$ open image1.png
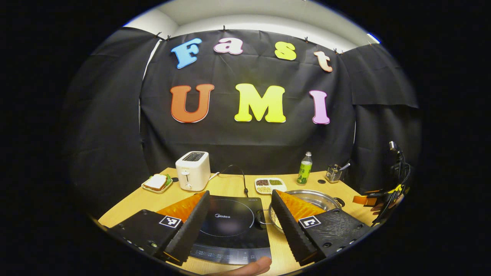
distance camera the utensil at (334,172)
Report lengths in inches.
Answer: 19.6 inches
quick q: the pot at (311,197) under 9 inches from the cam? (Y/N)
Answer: N
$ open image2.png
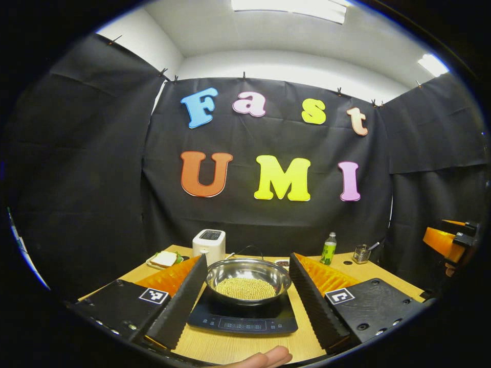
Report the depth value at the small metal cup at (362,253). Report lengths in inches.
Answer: 24.4 inches
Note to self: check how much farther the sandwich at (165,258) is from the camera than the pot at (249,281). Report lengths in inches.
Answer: 3.1 inches
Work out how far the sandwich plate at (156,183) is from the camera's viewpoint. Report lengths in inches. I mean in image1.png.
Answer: 15.9 inches
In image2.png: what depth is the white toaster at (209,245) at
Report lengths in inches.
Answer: 23.4 inches
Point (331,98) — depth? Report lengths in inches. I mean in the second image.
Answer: 38.1 inches
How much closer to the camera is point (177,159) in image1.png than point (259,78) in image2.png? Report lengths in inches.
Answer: 10.6 inches
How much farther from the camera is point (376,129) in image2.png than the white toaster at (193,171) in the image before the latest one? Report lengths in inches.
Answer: 18.5 inches
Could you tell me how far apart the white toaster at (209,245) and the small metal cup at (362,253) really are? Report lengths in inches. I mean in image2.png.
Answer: 30.0 inches
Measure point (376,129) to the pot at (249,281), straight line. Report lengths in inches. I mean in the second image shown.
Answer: 55.2 inches
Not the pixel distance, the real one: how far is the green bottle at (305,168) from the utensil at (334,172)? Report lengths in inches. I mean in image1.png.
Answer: 7.5 inches
